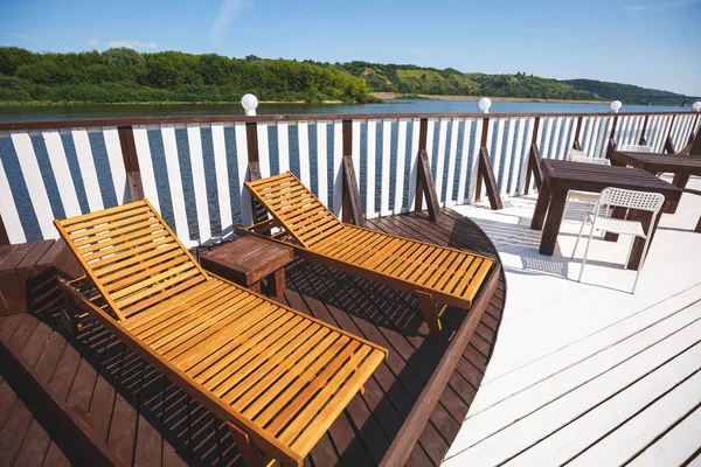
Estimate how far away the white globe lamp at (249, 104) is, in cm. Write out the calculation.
Edge pixels: (249, 93), (249, 116)
Real size ≈ 26.8 cm
Size in pixels = 116 - 93 = 23 px
Focal length ≈ 360 px
Depth = focal length * real size / size in pixels = 360 * 26.8 / 23 = 419.5 cm
